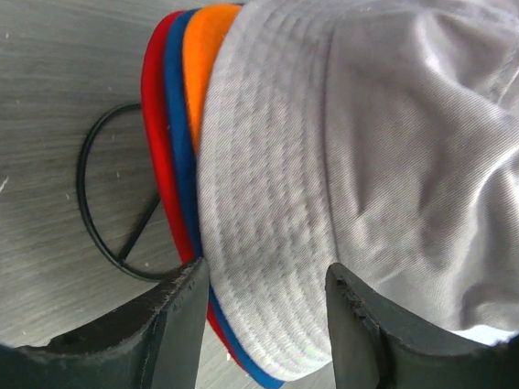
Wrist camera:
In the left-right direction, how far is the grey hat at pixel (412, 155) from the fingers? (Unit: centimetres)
Right by 5.4 centimetres
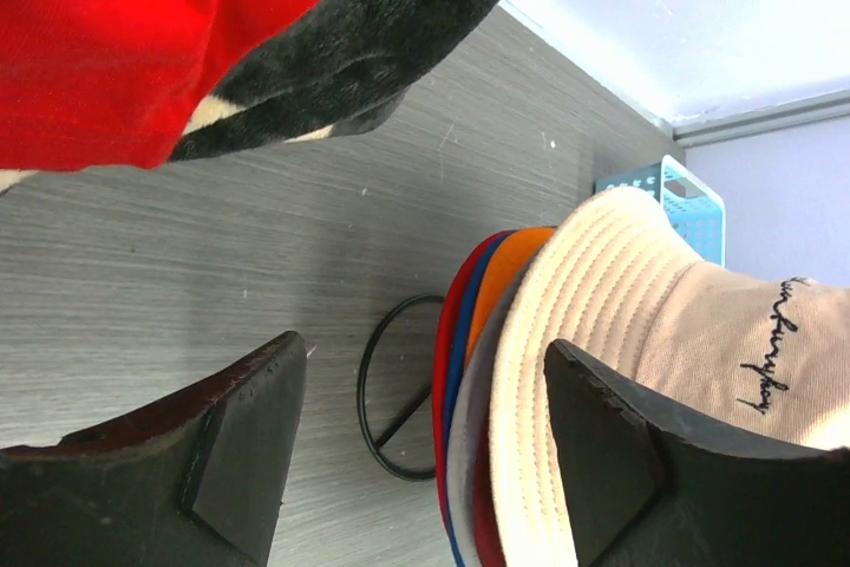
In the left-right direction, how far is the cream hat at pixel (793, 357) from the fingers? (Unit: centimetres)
Right by 14.0 centimetres
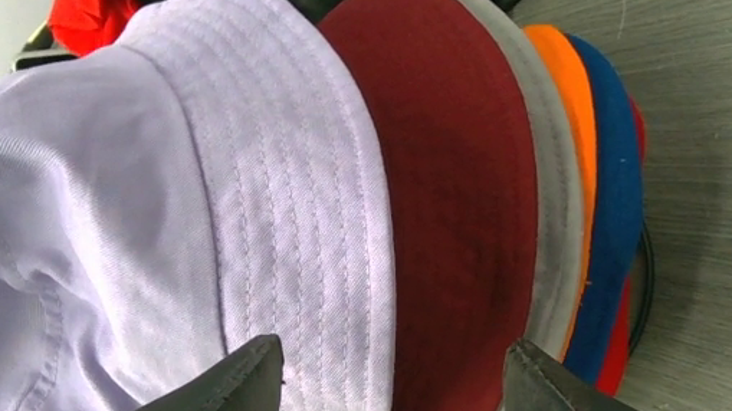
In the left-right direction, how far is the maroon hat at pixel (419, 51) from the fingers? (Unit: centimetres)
Right by 1.0 centimetres
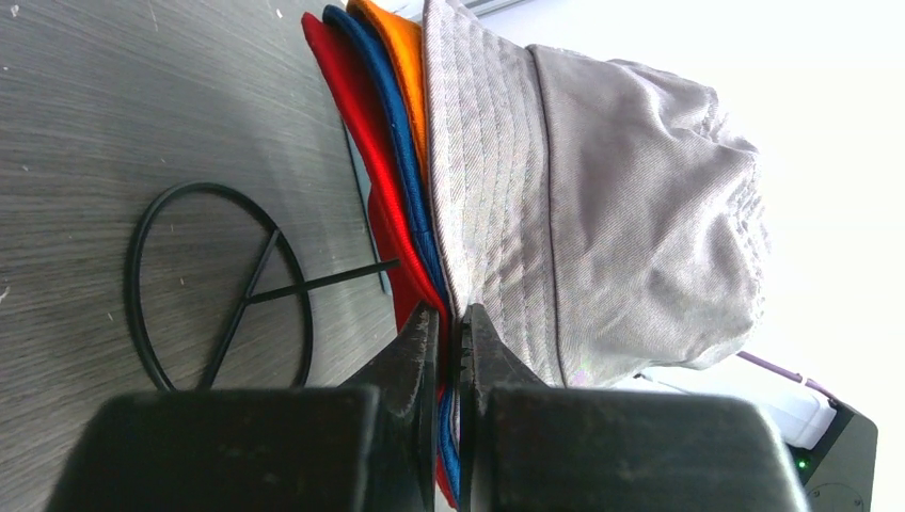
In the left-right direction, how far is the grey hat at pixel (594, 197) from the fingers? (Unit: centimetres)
Right by 5.7 centimetres
